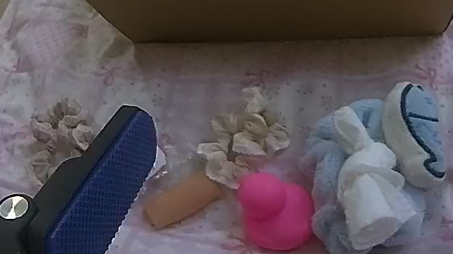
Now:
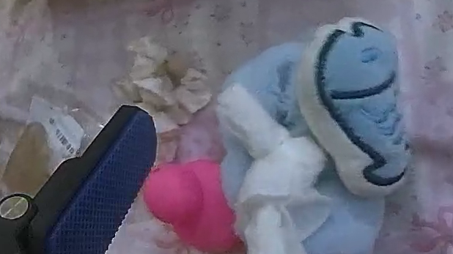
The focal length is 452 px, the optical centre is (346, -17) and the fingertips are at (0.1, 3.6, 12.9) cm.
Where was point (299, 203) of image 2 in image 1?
[385, 174]
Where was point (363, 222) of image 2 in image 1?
[417, 204]
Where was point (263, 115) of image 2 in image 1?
[361, 124]
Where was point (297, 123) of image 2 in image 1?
[377, 137]
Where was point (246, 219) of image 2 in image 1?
[345, 187]
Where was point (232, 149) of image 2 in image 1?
[330, 153]
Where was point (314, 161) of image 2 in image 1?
[392, 155]
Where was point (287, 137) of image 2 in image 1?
[373, 141]
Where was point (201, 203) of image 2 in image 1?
[283, 204]
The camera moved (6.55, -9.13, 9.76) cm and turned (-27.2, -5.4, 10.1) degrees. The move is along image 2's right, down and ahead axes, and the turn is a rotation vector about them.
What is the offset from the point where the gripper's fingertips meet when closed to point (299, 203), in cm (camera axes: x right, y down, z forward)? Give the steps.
Match in image 1: (385, 174)
Lens distortion: noticeable, but triangulation still works here
Without the rotation = (385, 174) rotated by (27.2, 5.4, -10.1) degrees = (437, -62)
Disparity in y = -62 - 203 = -265 px
Pixels from centre = -62 - (-17) = -45 px
Depth = (focal length * move down - pixels from centre * move ahead) / disparity = (452 * (-9.13) - (-45) * 9.76) / (-265) = (-4126.76 - (-439.2)) / (-265) = -3687.56 / (-265) = 13.9 cm
Right of the camera: about -1.6 cm
Down from the camera: about 7.4 cm
From the fingertips = (right, down, depth) - fingertips = (-1.6, 7.4, 13.9) - (0.1, 3.6, 12.9) = (-1.7, 3.8, 1.0) cm
Would closing now pinch that exact spot? no
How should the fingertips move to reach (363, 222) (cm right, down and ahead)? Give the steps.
Match in image 1: (417, 204)
Lens distortion: noticeable, but triangulation still works here
Without the rotation = (417, 204) rotated by (27.2, 5.4, -10.1) degrees = (470, -41)
Disparity in y = -41 - 222 = -263 px
Pixels from centre = -41 - (-17) = -24 px
Depth = (focal length * move down - pixels from centre * move ahead) / disparity = (452 * (-9.13) - (-24) * 9.76) / (-263) = (-4126.76 - (-234.24)) / (-263) = -3892.52 / (-263) = 14.8 cm
Right of the camera: about 0.6 cm
Down from the camera: about 8.7 cm
From the fingertips = (right, down, depth) - fingertips = (0.6, 8.7, 14.8) - (0.1, 3.6, 12.9) = (0.5, 5.1, 1.9) cm
Would closing now pinch that exact spot? no
